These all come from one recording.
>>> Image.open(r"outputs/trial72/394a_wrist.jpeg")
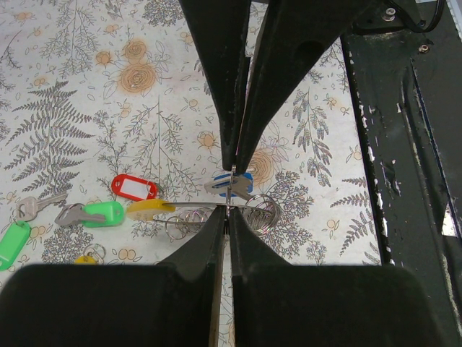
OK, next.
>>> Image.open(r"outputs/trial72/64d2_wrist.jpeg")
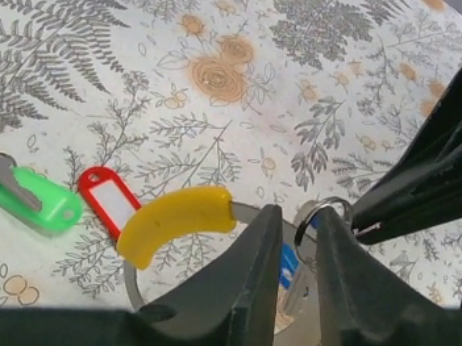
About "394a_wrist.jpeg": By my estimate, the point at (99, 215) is ten inches from the camera.
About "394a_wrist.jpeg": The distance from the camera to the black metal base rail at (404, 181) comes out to ten inches.
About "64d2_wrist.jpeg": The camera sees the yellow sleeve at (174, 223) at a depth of seven inches.
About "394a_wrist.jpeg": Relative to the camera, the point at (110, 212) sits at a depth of ten inches.
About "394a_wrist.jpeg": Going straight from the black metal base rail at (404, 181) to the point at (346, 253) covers three inches.
